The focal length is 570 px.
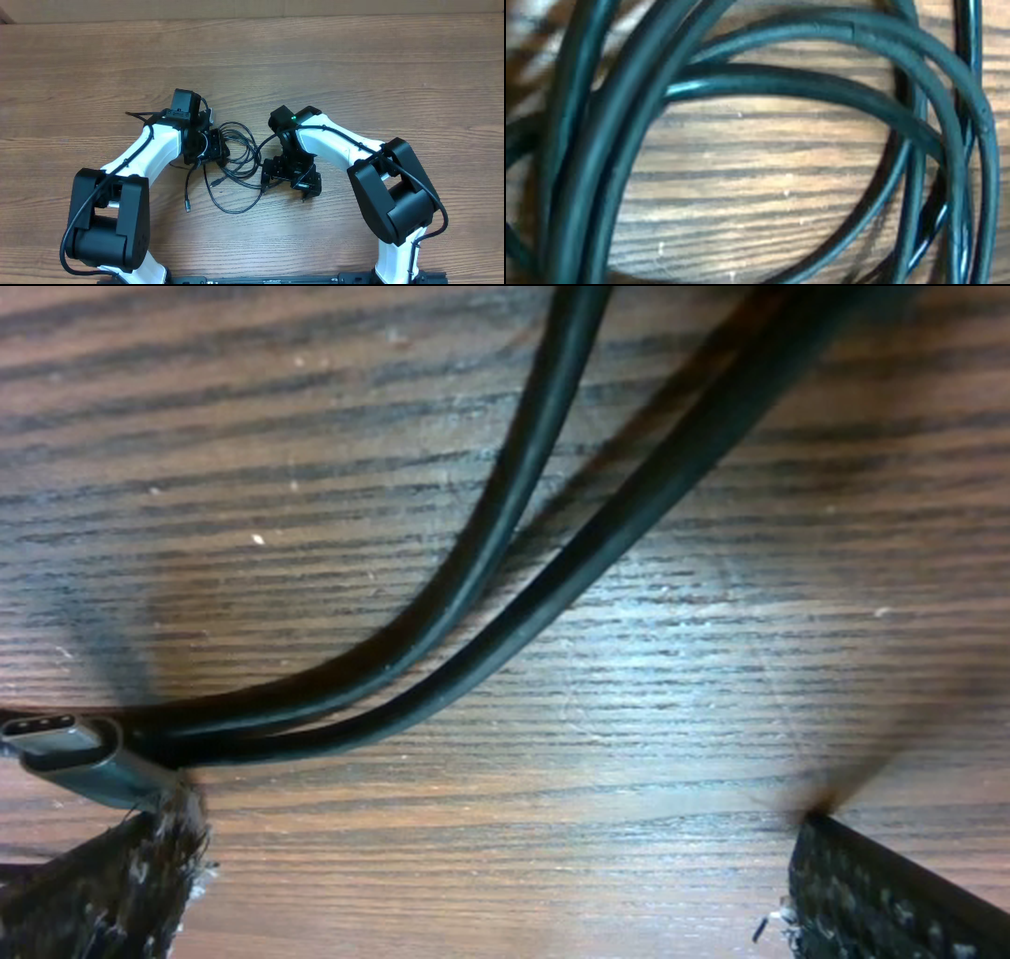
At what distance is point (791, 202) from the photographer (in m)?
0.13

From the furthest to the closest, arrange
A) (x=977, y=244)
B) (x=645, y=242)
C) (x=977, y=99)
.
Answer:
1. (x=977, y=244)
2. (x=977, y=99)
3. (x=645, y=242)

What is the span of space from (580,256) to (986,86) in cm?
11.0

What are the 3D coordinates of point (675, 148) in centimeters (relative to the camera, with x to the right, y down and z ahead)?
(-1.6, 0.1, 10.8)

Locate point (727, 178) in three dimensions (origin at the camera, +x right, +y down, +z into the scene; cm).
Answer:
(-0.7, 0.7, 11.6)

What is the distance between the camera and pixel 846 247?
5.60 inches

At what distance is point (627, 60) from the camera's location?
8.4cm

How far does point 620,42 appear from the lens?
0.10m

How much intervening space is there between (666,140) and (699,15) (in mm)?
27

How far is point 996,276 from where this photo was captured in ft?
0.59

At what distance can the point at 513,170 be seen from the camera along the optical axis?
0.303 feet

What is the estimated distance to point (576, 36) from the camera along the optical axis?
0.08 metres

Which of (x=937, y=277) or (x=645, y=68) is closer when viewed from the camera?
(x=645, y=68)

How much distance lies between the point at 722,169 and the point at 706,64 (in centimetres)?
2.5

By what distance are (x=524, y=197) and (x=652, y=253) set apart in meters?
0.03

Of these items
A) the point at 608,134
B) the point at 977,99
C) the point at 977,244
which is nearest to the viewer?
the point at 608,134

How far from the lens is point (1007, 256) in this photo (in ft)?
0.59

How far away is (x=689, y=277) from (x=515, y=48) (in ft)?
0.20

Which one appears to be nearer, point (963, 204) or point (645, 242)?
point (645, 242)

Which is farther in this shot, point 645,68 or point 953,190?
point 953,190

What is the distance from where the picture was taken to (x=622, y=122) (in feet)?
0.28

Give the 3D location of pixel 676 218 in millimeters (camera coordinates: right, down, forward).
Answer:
(-17, 15, 113)
